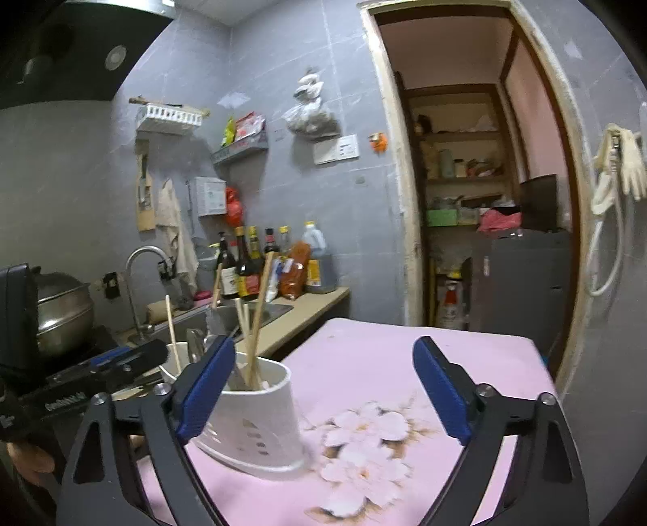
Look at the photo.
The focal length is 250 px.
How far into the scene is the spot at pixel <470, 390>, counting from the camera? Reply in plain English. In this image, the depth of the spot at pixel <470, 390> is roughly 6.7 cm.
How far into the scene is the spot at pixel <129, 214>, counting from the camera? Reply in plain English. In this image, the depth of the spot at pixel <129, 214> is roughly 65.0 cm.
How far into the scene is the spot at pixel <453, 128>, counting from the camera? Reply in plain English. In this image, the depth of the spot at pixel <453, 128> is roughly 163.5 cm.
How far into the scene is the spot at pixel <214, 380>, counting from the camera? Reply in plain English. In this image, the depth of the spot at pixel <214, 380> is roughly 8.4 cm.
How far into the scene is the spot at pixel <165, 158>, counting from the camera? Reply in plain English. In this image, the depth of the spot at pixel <165, 158> is roughly 76.0 cm.
